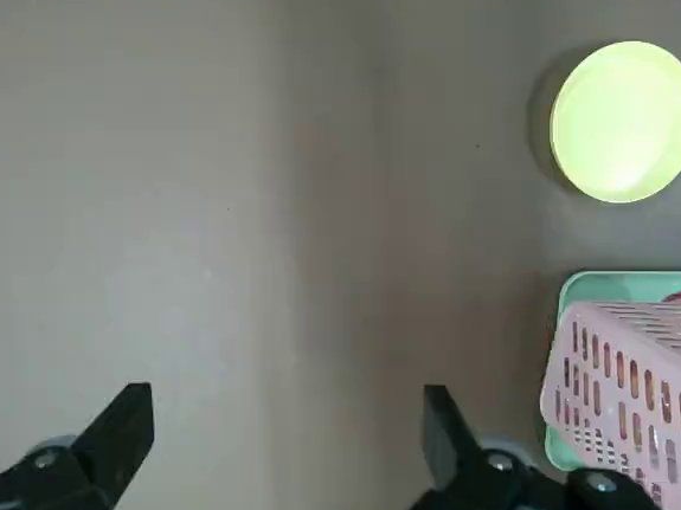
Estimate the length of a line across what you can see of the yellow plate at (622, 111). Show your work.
True size ≈ 18.4 cm
Edge pixels: (621, 43), (621, 201)
Size in the image = 201 − 43 = 158 px
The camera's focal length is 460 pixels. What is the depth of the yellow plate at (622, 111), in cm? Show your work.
Distance from the camera = focal length × true size ÷ size in the image = 460 × 18.4 ÷ 158 = 53.6 cm
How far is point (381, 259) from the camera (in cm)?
54.7
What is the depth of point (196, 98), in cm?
50.5
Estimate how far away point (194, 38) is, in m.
0.497
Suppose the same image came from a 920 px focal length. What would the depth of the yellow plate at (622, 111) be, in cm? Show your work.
Distance from the camera = focal length × true size ÷ size in the image = 920 × 18.4 ÷ 158 = 107.1 cm
